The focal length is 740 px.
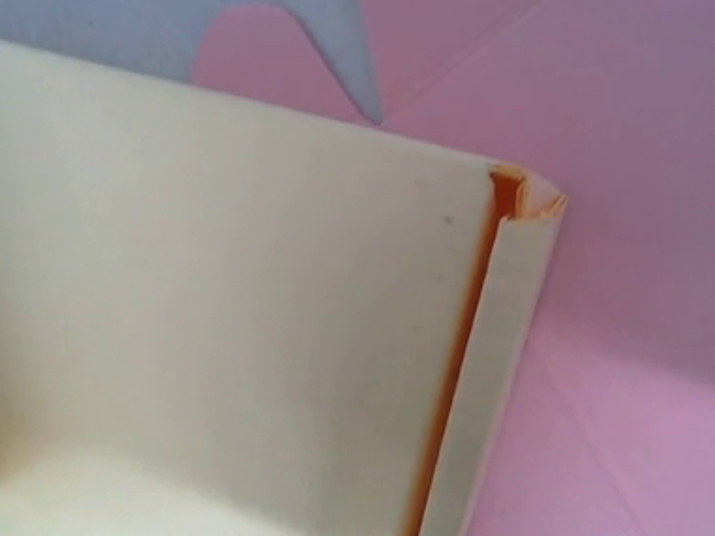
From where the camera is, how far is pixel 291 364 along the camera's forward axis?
132 millimetres

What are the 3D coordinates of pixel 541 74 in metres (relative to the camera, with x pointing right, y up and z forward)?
(0.031, 0.033, 0.125)

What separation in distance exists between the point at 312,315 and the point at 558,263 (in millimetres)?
44

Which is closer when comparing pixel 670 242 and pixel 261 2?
pixel 670 242

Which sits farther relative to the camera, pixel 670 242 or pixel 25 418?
pixel 25 418

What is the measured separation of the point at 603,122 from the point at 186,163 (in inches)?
2.90

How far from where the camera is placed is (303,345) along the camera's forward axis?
131mm

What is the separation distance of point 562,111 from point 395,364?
0.051m

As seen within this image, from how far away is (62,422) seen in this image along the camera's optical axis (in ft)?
0.474

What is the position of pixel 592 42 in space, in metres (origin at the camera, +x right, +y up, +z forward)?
(0.038, 0.037, 0.121)

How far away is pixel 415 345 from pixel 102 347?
61 mm

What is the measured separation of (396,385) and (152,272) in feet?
0.165

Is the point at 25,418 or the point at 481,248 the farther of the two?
the point at 25,418

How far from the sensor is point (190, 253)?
137mm

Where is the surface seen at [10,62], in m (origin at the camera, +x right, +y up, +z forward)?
(-0.067, 0.040, 0.149)

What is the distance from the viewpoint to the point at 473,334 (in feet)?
0.404

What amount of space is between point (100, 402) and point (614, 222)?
0.100 m

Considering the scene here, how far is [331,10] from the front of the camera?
13.6 cm

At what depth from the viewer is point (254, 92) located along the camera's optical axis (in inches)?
5.66

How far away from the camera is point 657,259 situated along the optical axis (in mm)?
122

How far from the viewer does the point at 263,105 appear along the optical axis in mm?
134
